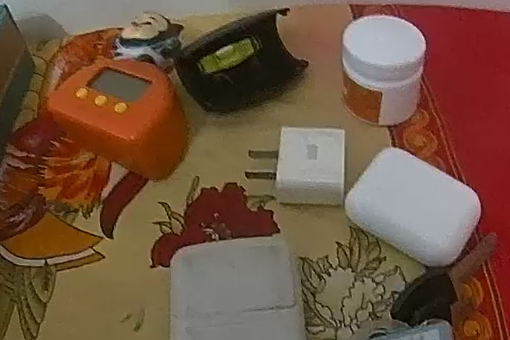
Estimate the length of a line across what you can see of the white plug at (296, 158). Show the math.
Physical span ≈ 3.7 cm
Opposite edges: (295, 205), (297, 127)
Apparent span = sqrt((297 - 295)^2 + (205 - 127)^2) = 78 px
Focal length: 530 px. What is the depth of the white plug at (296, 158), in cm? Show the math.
Depth = focal length * physical span / apparent span = 530 * 3.7 / 78 = 25.1 cm
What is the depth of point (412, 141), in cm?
25.2
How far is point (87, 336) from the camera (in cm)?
22.9
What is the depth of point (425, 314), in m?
0.192
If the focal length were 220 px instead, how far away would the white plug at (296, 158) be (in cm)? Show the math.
Depth = focal length * physical span / apparent span = 220 * 3.7 / 78 = 10.4 cm
